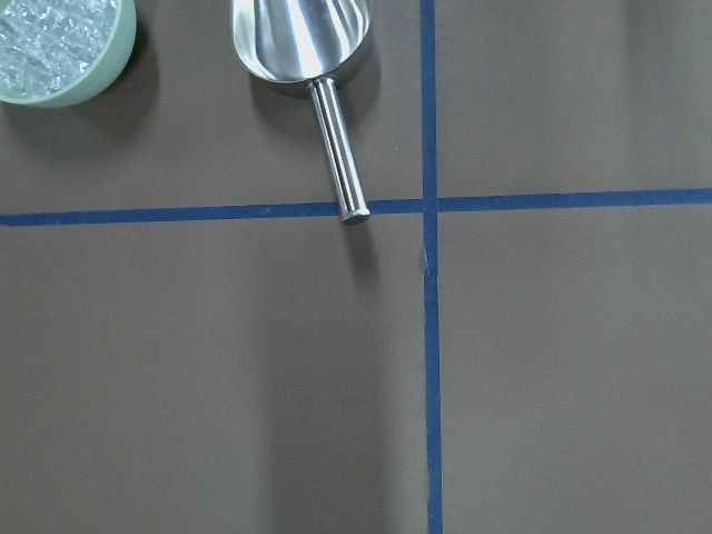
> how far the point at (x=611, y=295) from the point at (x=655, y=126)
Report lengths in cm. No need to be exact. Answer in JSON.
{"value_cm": 12}
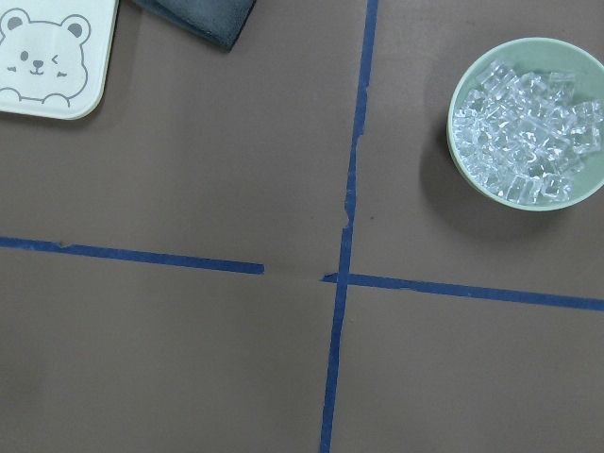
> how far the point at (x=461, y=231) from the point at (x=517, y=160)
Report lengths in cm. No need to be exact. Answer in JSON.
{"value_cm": 8}
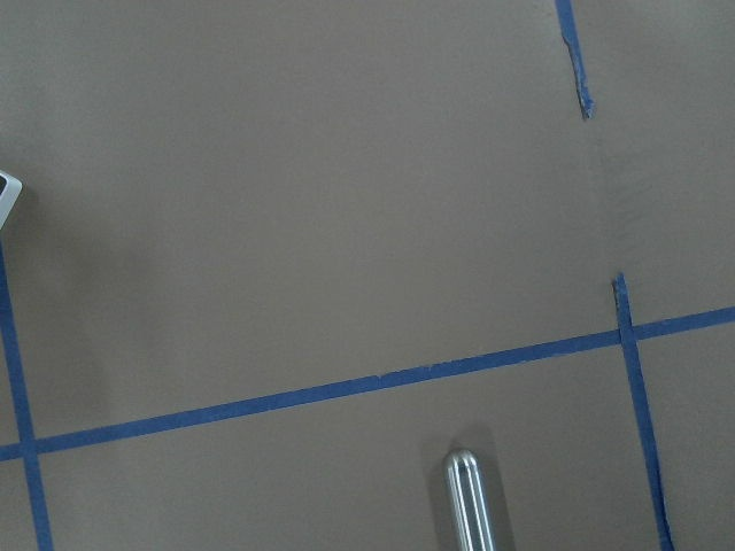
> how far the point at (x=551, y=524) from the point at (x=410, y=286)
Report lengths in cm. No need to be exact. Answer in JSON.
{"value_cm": 18}
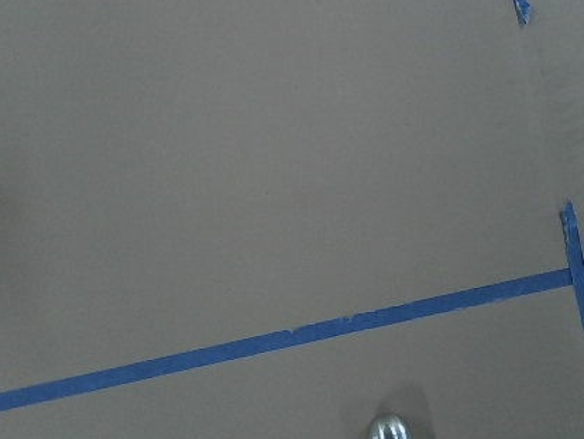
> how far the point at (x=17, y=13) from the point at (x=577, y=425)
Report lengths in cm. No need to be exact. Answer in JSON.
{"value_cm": 39}
